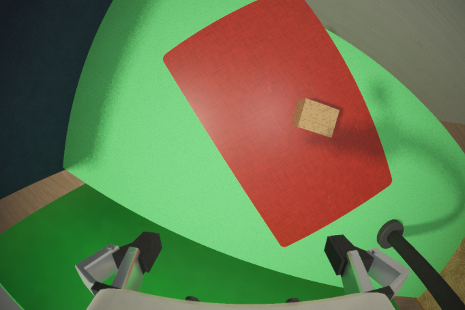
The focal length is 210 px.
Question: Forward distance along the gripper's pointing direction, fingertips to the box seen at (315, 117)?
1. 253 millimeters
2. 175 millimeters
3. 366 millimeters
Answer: 1.

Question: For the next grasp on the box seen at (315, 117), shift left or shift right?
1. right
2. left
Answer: 1.

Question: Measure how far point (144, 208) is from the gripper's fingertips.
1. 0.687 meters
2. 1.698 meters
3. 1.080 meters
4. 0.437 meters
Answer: 4.

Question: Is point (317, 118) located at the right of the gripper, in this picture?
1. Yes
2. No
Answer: 1.

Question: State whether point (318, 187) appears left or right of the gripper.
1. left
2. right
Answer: 2.

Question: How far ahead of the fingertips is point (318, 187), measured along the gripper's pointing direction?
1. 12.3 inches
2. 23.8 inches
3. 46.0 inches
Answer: 1.

